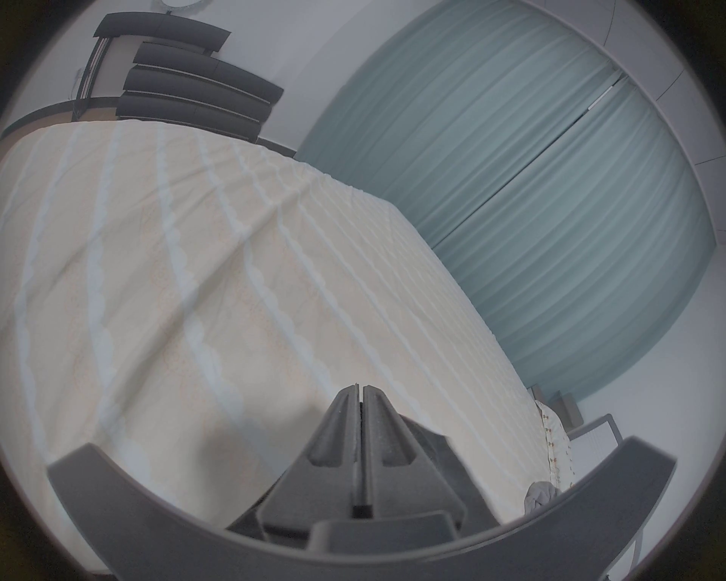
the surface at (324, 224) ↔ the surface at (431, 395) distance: 33 cm
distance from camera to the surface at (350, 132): 136 cm
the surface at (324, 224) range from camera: 34 cm
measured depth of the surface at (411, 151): 117 cm
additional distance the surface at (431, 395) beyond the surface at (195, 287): 13 cm
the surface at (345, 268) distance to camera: 30 cm
